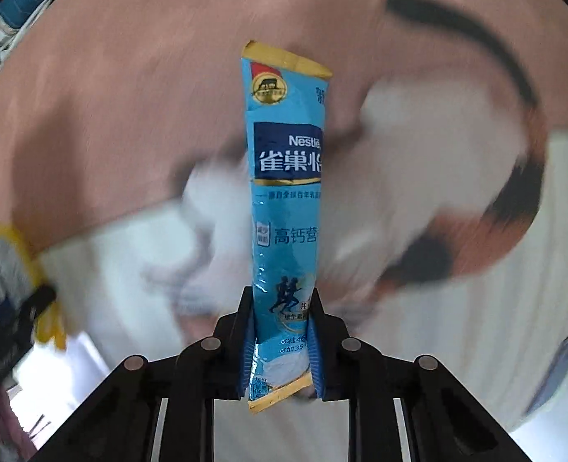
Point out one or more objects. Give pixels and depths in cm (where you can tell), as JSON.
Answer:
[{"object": "sponge", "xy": [17, 255]}, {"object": "long blue Nestle powder sachet", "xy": [285, 180], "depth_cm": 8.3}]

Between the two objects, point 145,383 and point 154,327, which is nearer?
point 145,383

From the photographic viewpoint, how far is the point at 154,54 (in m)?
0.105

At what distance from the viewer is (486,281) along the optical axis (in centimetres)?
12.5

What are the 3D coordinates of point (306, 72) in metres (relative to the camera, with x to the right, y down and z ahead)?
(0.008, -0.056, 0.077)

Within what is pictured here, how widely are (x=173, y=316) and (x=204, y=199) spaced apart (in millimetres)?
80

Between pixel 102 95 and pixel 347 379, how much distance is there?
0.189 meters

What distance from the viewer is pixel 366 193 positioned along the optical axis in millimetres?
118

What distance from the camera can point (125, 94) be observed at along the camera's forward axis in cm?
11.2

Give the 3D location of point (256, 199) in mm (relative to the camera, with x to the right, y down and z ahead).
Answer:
(-9, -10, 85)

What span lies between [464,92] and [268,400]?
197mm

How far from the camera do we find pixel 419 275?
0.127 m

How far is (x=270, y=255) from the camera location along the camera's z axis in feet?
0.294

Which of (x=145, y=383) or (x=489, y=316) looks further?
(x=489, y=316)

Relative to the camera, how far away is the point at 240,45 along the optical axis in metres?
0.103

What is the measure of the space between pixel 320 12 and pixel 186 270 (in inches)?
6.30

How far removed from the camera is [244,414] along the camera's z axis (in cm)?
17.0

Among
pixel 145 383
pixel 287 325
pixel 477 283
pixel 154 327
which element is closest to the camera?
pixel 145 383
